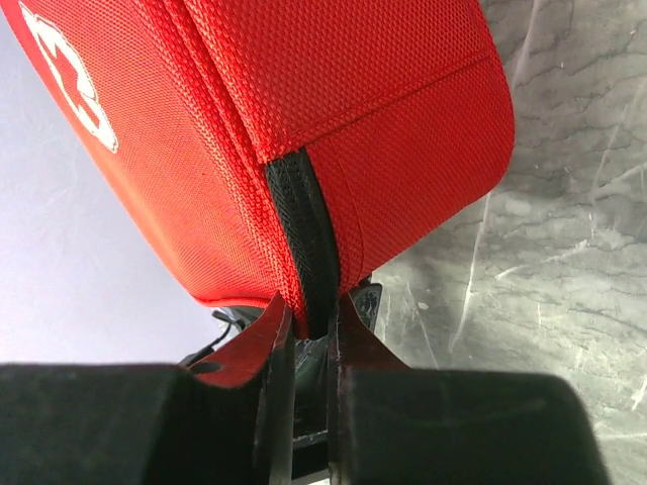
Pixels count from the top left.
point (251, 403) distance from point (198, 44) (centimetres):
8.0
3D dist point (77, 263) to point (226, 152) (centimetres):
70.7
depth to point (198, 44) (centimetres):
9.2
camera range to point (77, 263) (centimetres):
67.2
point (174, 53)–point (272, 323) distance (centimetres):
6.9
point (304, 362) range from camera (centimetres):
19.6
